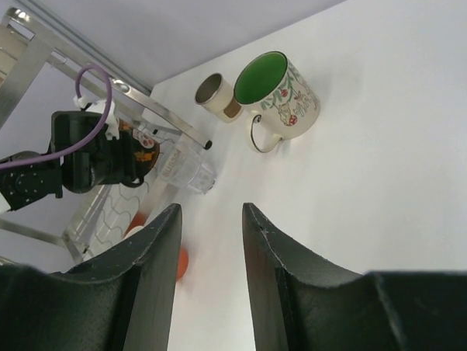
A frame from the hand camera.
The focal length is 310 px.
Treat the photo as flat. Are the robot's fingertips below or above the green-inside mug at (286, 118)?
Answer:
below
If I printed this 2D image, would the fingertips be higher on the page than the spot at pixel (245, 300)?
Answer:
yes
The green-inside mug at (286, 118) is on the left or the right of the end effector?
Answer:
right
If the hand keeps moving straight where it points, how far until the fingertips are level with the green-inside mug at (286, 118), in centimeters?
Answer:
28.3
